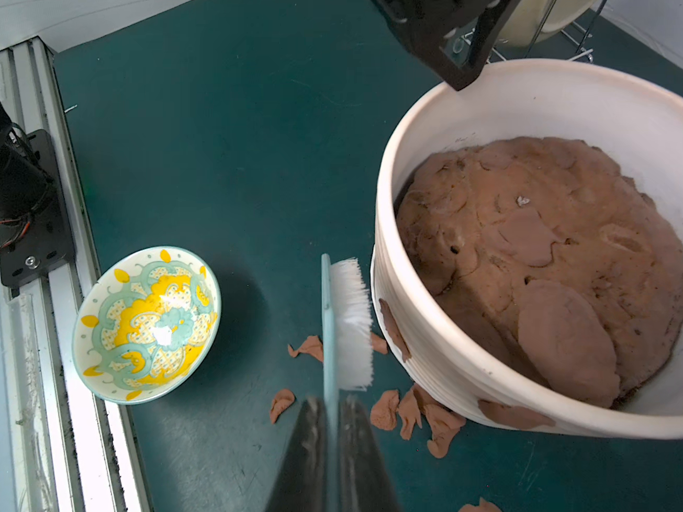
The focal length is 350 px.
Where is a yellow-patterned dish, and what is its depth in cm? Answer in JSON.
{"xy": [147, 323], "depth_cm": 33.4}
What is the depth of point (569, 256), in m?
0.226
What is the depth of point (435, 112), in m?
0.235
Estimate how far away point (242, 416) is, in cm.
30.7
